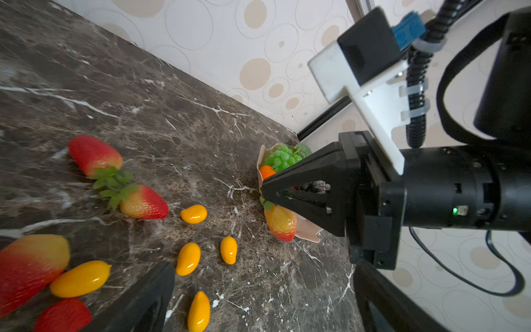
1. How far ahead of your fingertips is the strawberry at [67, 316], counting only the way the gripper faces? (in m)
0.023 meters
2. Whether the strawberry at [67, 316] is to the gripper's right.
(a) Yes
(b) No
(b)
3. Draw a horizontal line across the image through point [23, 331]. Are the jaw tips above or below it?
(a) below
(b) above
(b)
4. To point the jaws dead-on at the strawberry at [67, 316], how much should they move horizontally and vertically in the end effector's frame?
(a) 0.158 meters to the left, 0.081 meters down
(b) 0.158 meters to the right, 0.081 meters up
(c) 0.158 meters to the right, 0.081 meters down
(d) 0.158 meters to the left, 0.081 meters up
(a)
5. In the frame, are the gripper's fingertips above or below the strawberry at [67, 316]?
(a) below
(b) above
(b)
